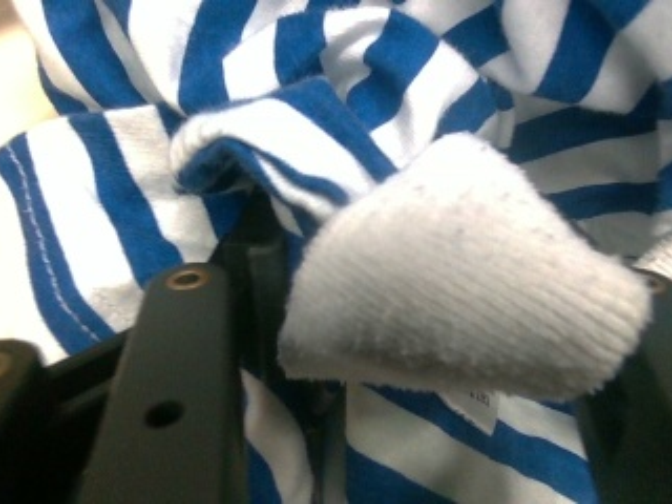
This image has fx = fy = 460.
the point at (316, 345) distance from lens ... 0.072 m
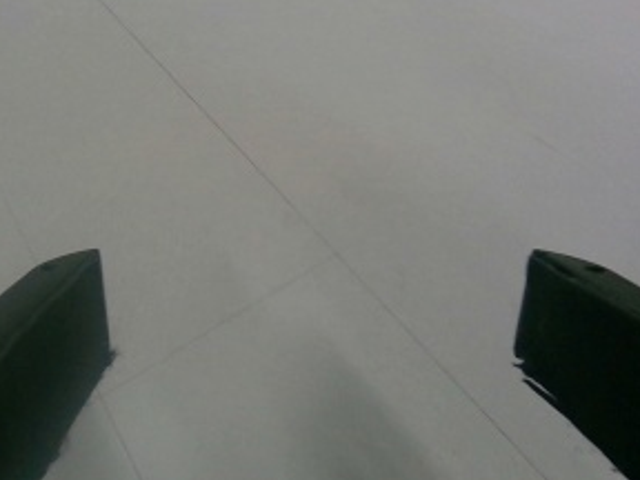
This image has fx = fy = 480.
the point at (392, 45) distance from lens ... 0.260 m
